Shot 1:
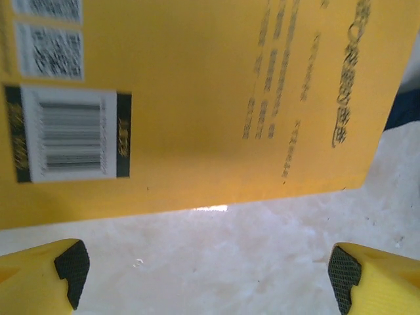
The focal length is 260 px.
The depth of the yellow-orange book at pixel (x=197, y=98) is 10.6 cm.
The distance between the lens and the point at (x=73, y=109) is 8.9 cm.
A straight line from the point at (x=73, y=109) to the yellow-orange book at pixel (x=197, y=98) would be 4.6 cm long.
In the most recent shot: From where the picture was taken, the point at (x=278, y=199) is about 16.7 cm away.
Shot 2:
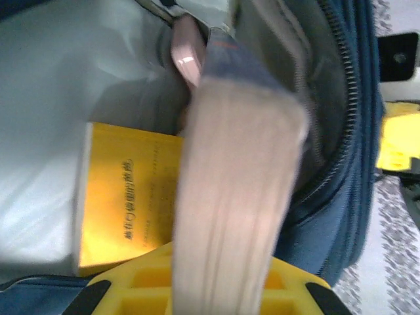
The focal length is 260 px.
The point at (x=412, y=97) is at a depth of 23.7 cm.
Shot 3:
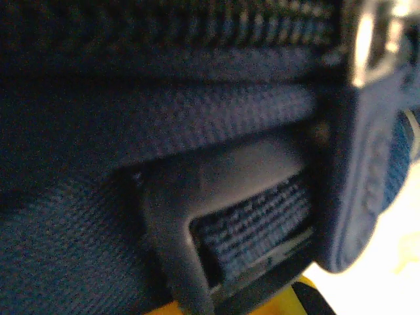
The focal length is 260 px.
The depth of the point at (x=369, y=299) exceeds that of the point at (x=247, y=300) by 11.5 cm.
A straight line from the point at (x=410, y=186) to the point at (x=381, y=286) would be 8.0 cm long.
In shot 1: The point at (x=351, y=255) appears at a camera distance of 8.0 cm.
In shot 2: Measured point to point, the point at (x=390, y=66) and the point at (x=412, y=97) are 3.5 cm apart.
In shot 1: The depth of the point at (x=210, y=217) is 14.9 cm.
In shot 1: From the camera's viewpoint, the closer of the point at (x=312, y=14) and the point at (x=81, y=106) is the point at (x=81, y=106).
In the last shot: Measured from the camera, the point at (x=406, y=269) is 19.3 cm away.
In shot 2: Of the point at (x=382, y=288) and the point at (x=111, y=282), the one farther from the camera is the point at (x=382, y=288).
